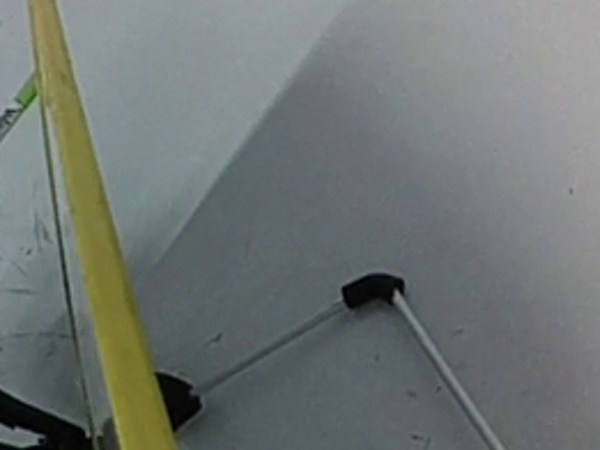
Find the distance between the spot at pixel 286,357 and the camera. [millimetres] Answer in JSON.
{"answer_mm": 338}
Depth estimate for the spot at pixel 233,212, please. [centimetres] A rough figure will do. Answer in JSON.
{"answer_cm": 40}
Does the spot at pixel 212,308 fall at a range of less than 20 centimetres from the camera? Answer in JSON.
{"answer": false}
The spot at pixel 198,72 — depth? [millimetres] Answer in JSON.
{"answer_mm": 479}
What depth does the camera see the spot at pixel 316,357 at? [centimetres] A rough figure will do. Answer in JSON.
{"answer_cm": 33}
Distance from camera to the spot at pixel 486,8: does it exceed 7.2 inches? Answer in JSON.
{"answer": true}
